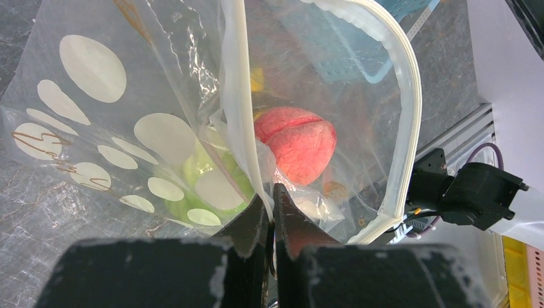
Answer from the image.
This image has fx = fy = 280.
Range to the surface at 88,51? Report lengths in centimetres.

The camera is 24.5 centimetres from the surface at 88,51.

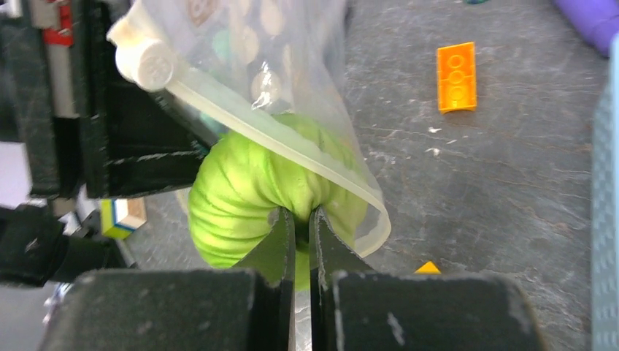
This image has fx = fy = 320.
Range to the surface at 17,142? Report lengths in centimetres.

The camera is 13.5 centimetres from the surface at 17,142.

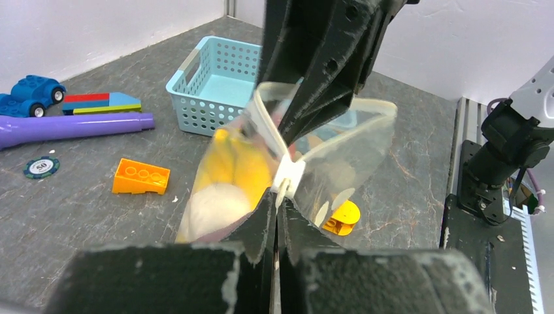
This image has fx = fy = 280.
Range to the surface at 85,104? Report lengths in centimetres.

The camera is 44.4 centimetres from the surface at 85,104.

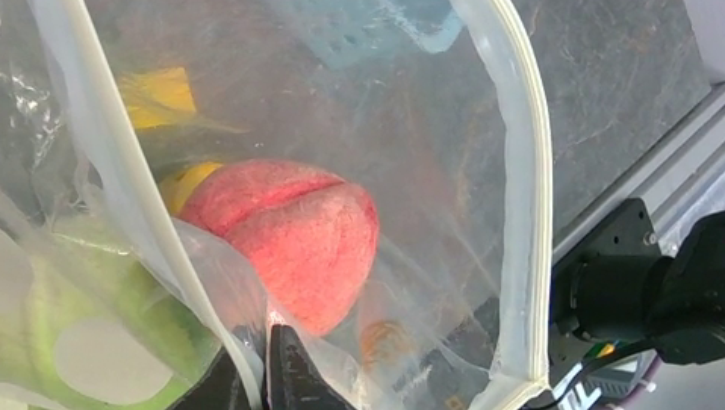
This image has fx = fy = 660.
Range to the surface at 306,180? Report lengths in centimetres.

The camera is 22.6 centimetres from the surface at 306,180.

